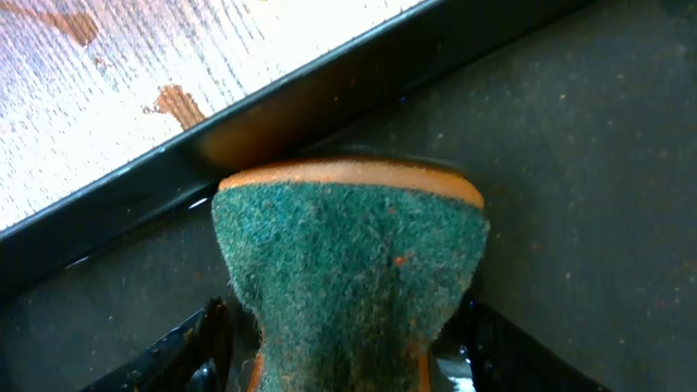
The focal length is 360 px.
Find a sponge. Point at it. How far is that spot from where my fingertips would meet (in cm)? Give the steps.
Where the fingertips would meet: at (345, 322), depth ~ 9.5 cm
Sponge: at (352, 255), depth ~ 7.3 cm
Forward = object depth - fingertip depth = 7.3 - 9.5 = -2.2 cm
Right of the fingertips ~ 0.2 cm
Down from the fingertips ~ -2.2 cm
Straight-line distance = sqrt(forward**2 + right**2 + down**2) = sqrt((-2.2)**2 + 0.2**2 + (-2.2)**2) = 3.1 cm
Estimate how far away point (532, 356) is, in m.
0.066
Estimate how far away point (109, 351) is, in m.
0.110
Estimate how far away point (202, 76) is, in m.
0.097
